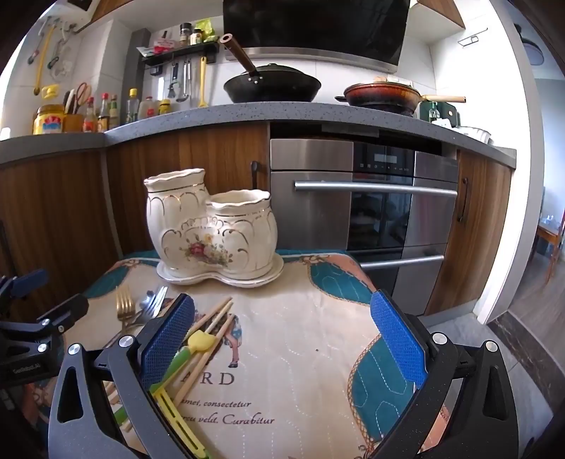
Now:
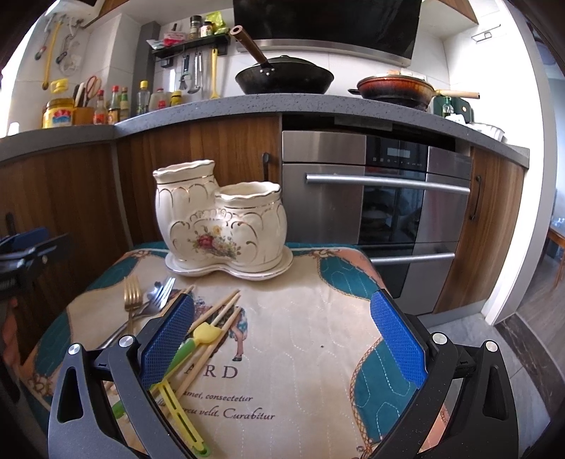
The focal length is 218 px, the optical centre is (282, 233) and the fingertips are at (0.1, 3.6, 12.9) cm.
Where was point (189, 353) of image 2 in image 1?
[184, 361]
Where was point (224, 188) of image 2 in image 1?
[215, 196]
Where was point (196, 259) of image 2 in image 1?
[187, 267]
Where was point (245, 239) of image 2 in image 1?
[237, 247]
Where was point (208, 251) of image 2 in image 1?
[199, 259]
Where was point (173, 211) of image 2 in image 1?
[164, 219]
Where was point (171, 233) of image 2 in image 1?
[162, 242]
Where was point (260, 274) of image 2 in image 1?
[252, 281]
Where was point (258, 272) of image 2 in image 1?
[250, 279]
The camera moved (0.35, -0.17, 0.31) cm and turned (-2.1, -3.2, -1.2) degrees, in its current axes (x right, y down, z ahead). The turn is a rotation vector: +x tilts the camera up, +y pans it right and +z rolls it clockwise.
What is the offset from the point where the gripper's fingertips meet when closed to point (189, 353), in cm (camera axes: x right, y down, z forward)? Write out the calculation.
Match in image 1: (184, 361)
Lens distortion: too large to triangulate
Depth by eye ≈ 16.3 cm
Right of the camera ≈ -8.5 cm
Down from the camera ≈ 11.0 cm
From the fingertips = (right, down, depth) - fingertips = (-8.5, 11.0, 16.3) - (0.1, 3.6, 12.9) = (-8.6, 7.4, 3.4) cm
Would closing now pinch that exact spot? no
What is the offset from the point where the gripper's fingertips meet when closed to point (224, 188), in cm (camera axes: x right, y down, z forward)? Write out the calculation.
Match in image 1: (215, 196)
Lens distortion: small
Without the rotation = (215, 196) rotated by (2.1, 3.2, 1.2) degrees = (229, 187)
Shift in x = 229 - 224 = 5 px, too small to triangulate
Depth by eye ≈ 26.8 cm
Right of the camera ≈ -7.5 cm
Down from the camera ≈ -5.8 cm
From the fingertips = (right, down, depth) - fingertips = (-7.5, -5.8, 26.8) - (0.1, 3.6, 12.9) = (-7.6, -9.4, 13.9) cm
Would closing now pinch that exact spot? no
